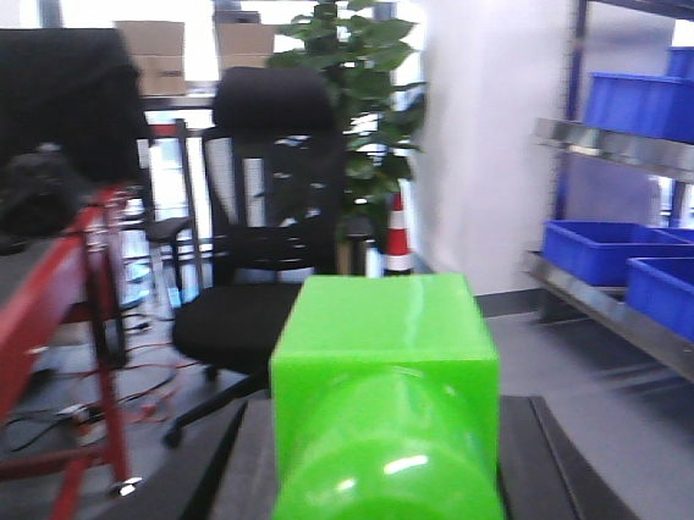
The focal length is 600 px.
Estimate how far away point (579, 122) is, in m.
2.20
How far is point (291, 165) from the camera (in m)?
1.92
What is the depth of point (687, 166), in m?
1.62
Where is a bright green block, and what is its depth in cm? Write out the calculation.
Pixel: (385, 365)
Opposite edges: (275, 429), (497, 429)
Apparent span = 497 - 275 = 222 px
Physical span: about 3.2 cm
Depth = focal length * physical span / apparent span = 600 * 3.2 / 222 = 8.6 cm
